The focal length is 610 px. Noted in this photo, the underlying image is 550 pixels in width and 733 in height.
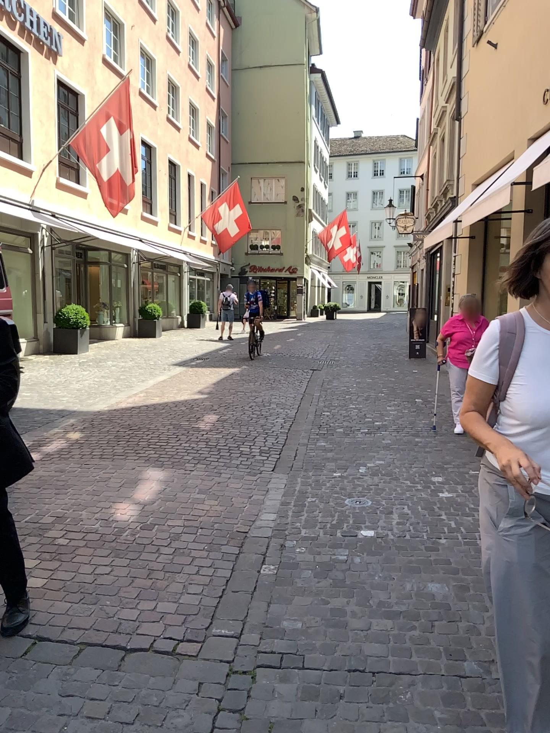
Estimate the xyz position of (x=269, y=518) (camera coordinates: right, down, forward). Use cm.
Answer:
(-5, 105, 418)

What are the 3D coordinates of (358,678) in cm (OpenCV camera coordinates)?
(33, 125, 244)

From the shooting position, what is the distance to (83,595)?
119 inches

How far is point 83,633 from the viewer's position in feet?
8.93

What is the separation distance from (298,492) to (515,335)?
3155 mm

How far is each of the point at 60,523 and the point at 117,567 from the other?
741 mm

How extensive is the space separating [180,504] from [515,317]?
10.3 feet

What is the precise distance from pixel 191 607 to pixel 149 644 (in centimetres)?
35

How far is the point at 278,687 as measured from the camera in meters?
2.40

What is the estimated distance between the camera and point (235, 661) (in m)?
2.56

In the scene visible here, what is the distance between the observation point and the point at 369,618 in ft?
9.45

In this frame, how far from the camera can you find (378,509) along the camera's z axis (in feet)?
14.1

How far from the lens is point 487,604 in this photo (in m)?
2.95

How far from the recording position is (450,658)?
100 inches

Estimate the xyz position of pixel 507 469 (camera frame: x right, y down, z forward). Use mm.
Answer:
(625, 285, 1654)

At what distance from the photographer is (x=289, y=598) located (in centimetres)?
308
